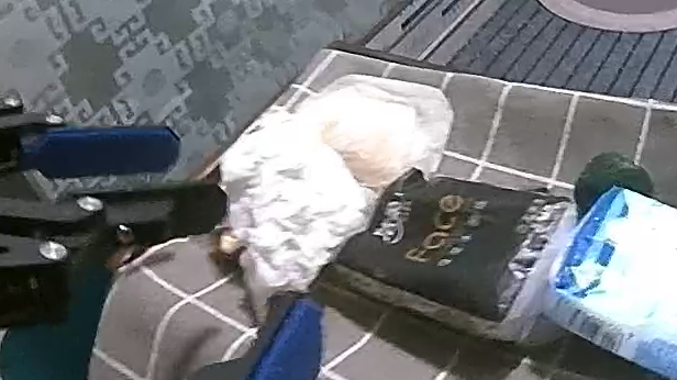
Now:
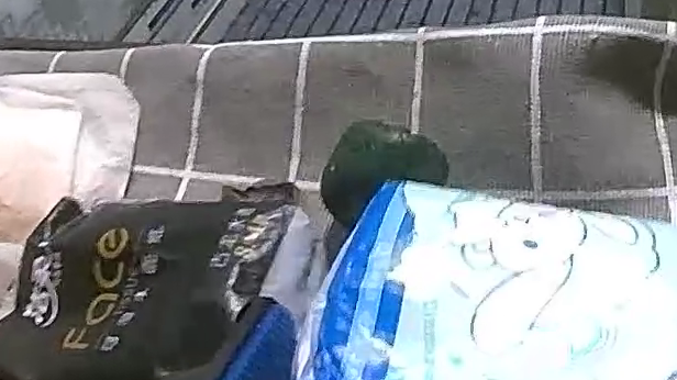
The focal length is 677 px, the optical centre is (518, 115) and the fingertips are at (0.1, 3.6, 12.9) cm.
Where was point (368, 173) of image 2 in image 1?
[606, 182]
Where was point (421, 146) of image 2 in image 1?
[639, 173]
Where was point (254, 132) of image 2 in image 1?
[532, 144]
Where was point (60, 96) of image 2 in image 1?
[400, 96]
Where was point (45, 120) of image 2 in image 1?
[390, 110]
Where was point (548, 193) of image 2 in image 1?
out of view
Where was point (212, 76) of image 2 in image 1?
[509, 104]
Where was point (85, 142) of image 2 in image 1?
[416, 129]
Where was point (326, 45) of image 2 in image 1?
[589, 99]
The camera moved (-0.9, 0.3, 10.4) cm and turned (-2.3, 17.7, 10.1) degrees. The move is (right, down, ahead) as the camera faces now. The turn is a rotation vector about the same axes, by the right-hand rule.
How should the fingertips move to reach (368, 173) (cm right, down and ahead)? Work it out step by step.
Same point in image 1: (606, 182)
Lens distortion: too large to triangulate
Depth by eye ≈ 14.4 cm
Right of the camera = (x − centre x) × depth ÷ focal length = (368 − 518) × 14.4 ÷ 677 = -3.2 cm
Down from the camera = (y − centre y) × depth ÷ focal length = (173 − 115) × 14.4 ÷ 677 = 1.2 cm
Offset = (right, down, depth) − fingertips = (-3.2, 1.2, 14.4) − (0.1, 3.6, 12.9) = (-3.3, -2.4, 1.5) cm
Between the fingers? no
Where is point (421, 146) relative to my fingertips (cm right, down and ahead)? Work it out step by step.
Same point in image 1: (639, 173)
Lens distortion: too large to triangulate
Depth by eye ≈ 14.9 cm
Right of the camera = (x − centre x) × depth ÷ focal length = (421 − 518) × 14.9 ÷ 677 = -2.1 cm
Down from the camera = (y − centre y) × depth ÷ focal length = (146 − 115) × 14.9 ÷ 677 = 0.7 cm
Offset = (right, down, depth) − fingertips = (-2.1, 0.7, 14.9) − (0.1, 3.6, 12.9) = (-2.2, -2.9, 2.0) cm
Between the fingers? no
